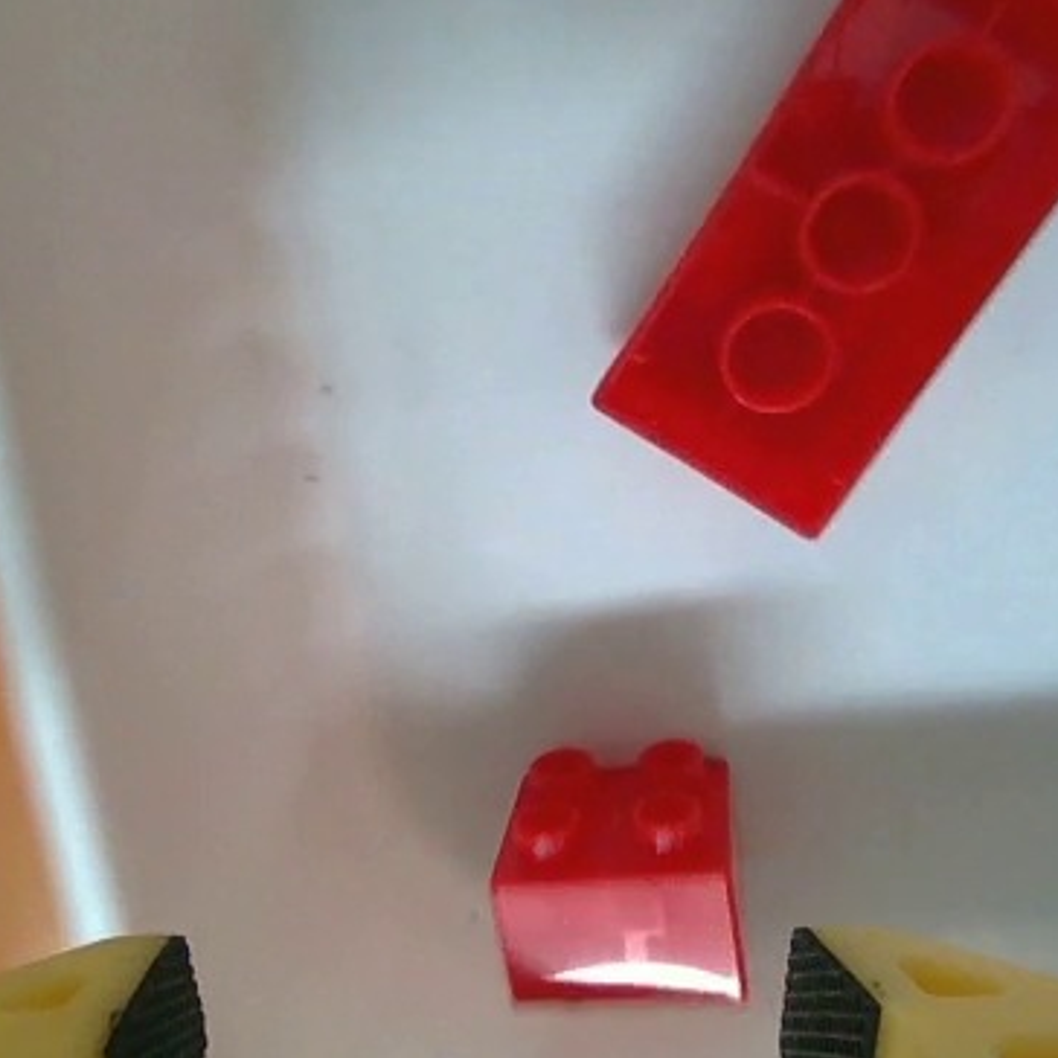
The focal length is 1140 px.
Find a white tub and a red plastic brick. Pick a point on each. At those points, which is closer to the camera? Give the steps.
White tub: at (306, 167), depth ≈ 14.9 cm
Red plastic brick: at (966, 79), depth ≈ 11.5 cm
Depths: 11.5 < 14.9
Answer: red plastic brick
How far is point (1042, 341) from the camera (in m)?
0.144
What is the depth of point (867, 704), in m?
0.161
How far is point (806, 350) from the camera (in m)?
0.127
